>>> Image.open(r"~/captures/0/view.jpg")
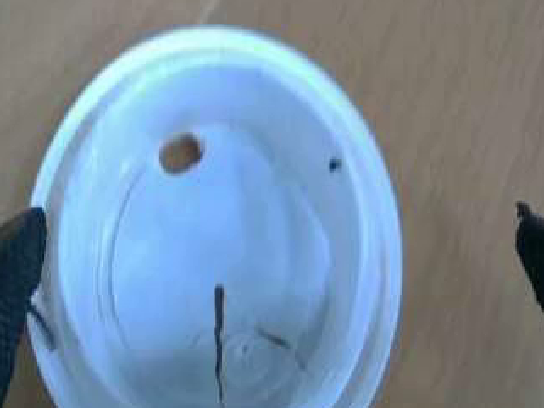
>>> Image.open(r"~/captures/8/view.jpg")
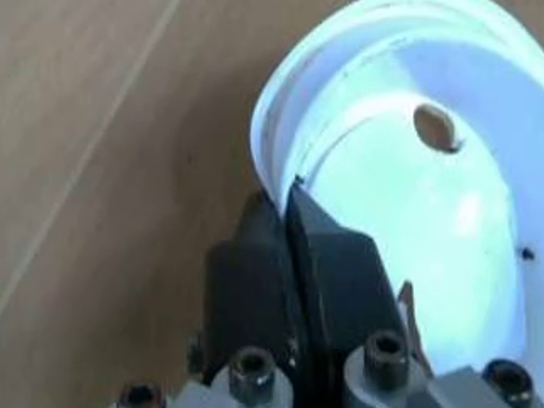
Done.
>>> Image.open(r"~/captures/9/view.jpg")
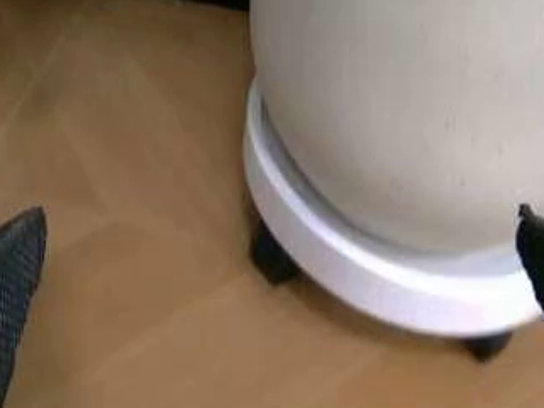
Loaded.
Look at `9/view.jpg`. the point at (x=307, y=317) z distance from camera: 603 mm
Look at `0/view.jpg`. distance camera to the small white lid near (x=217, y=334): 146 mm
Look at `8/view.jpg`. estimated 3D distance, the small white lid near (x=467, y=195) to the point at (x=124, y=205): 91 mm
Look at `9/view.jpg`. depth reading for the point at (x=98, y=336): 557 mm
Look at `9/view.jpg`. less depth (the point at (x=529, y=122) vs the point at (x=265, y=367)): the point at (x=529, y=122)
